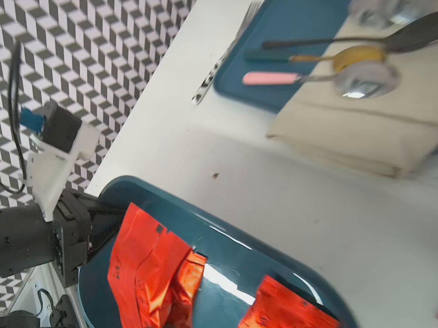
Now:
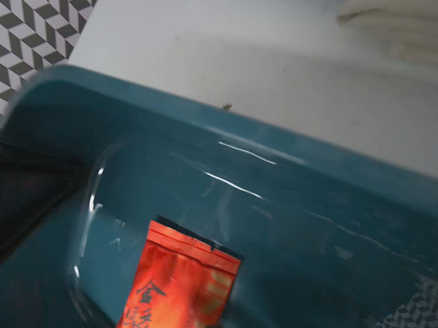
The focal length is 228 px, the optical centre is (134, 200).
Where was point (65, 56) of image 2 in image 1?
[109, 125]
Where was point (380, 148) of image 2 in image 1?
[287, 197]
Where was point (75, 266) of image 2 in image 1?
hidden
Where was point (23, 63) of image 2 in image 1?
hidden
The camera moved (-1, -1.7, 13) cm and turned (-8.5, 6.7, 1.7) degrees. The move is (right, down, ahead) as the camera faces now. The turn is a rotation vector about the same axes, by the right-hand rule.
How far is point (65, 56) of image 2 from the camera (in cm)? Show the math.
Same point in image 1: (109, 125)
Lens distortion: small, but non-square pixels can throw off triangulation
Estimated depth ≈ 42.9 cm
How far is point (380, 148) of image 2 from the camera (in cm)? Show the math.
Same point in image 1: (287, 197)
Lens distortion: small
Without the rotation = (287, 197) rotated by (8.5, -6.7, -1.7) degrees = (252, 160)
Parallax in x = 252 - 380 = -128 px
Pixels from centre = 252 - 134 = 118 px
Depth = (focal length · move right - pixels from centre · move ahead) / parallax = (228 · (-1) - 118 · 13) / (-128) = (-228 - 1534) / (-128) = -1762 / (-128) = 13.8 cm
